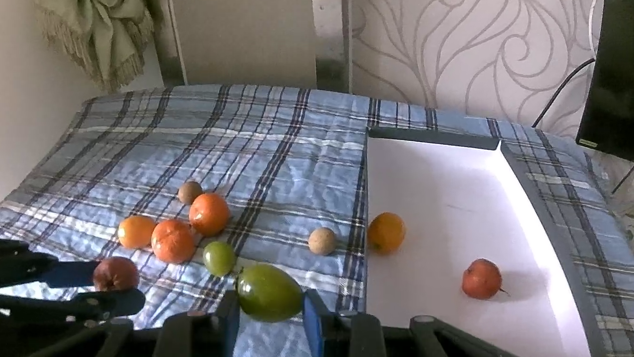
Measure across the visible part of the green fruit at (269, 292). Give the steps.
True size ≈ 2.4 cm
Opposite edges: (269, 264), (269, 322)
Size in the image = 322 - 264 = 58 px
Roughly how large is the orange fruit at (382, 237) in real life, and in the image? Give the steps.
True size ≈ 3.5 cm
Opposite edges: (374, 250), (397, 215)
Size in the image = √((397 - 374)² + (250 - 215)²) = 42 px
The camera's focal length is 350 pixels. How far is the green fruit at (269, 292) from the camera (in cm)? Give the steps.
Depth = focal length · true size / size in the image = 350 · 2.4 / 58 = 14.5 cm
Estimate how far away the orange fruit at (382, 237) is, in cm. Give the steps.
Depth = focal length · true size / size in the image = 350 · 3.5 / 42 = 29.2 cm
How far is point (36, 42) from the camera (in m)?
0.515
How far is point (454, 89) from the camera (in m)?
0.566
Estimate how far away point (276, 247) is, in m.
0.310
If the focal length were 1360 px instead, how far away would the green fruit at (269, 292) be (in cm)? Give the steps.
Depth = focal length · true size / size in the image = 1360 · 2.4 / 58 = 56.3 cm
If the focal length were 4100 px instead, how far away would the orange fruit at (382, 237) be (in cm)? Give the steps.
Depth = focal length · true size / size in the image = 4100 · 3.5 / 42 = 341.7 cm
